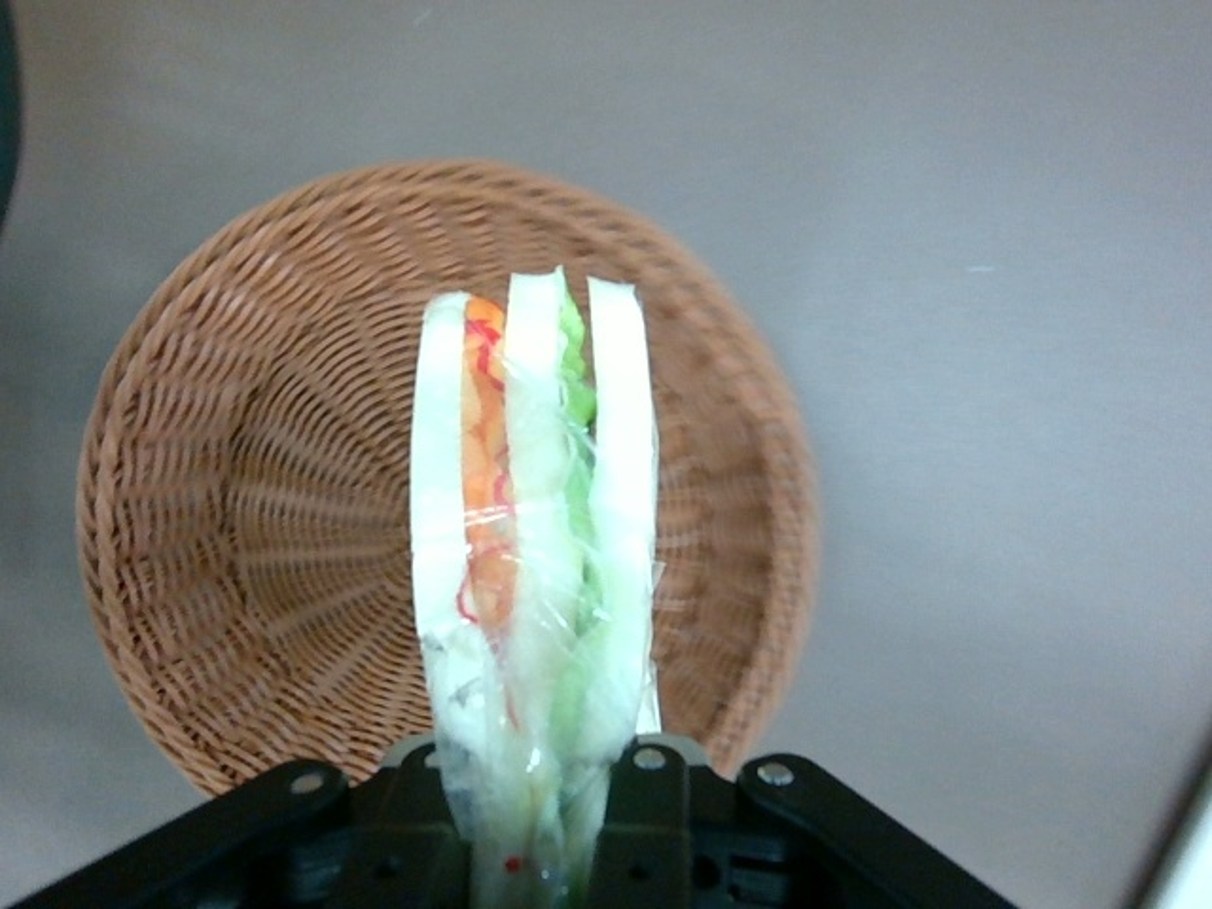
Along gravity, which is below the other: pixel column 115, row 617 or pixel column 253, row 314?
Pixel column 253, row 314.
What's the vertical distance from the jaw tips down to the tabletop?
177 mm.
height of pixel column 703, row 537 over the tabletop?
17 mm.
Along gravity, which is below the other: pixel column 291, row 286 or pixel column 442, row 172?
Pixel column 291, row 286.
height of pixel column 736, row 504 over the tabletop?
33 mm.
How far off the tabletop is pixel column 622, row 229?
54 mm.
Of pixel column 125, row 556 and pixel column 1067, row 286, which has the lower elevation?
Pixel column 1067, row 286.
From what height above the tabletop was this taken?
333 mm.
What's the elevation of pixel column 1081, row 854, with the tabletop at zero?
0 mm.
